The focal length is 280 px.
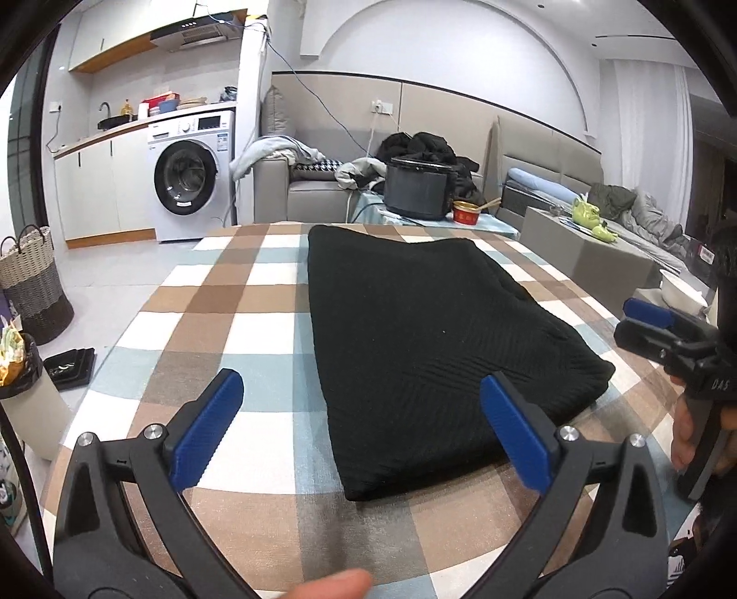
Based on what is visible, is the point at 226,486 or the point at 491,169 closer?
the point at 226,486

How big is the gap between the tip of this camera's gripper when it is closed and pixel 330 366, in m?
0.107

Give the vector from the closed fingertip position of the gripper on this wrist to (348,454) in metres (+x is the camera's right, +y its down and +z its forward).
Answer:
(-0.008, 0.070, 0.027)

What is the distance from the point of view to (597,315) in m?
0.367

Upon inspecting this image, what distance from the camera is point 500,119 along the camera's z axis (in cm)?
254.7

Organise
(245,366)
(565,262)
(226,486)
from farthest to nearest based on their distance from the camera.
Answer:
(565,262)
(245,366)
(226,486)

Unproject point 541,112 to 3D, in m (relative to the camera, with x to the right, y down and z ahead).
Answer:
(2.276, -2.241, 2.515)

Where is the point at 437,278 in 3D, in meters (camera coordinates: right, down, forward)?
(0.105, -0.015, 0.379)

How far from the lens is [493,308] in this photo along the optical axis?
1.076 feet

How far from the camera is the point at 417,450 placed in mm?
163

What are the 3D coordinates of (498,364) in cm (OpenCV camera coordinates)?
(13.0, 7.2, 24.1)

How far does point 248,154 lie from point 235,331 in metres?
1.507

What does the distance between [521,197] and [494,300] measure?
9.032ft

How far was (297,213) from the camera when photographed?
164.5 cm

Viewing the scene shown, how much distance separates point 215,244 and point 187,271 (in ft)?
0.357

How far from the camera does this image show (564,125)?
2607 millimetres

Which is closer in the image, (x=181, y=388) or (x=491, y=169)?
(x=181, y=388)

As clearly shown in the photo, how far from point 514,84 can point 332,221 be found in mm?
2926

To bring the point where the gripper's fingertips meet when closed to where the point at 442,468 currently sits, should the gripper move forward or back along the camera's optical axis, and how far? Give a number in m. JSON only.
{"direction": "forward", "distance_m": 0.023}

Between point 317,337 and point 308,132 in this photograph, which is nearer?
point 317,337

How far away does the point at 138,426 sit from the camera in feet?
0.499

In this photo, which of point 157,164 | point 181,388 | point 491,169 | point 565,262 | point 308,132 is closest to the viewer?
point 181,388

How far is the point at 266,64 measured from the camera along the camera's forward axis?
1.508m

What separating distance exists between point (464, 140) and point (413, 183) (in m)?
2.244

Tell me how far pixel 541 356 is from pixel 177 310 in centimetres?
41.9

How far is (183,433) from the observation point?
62mm

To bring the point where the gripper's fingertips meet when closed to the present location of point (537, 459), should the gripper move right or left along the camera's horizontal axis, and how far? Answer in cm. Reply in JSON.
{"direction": "right", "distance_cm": 5.2}
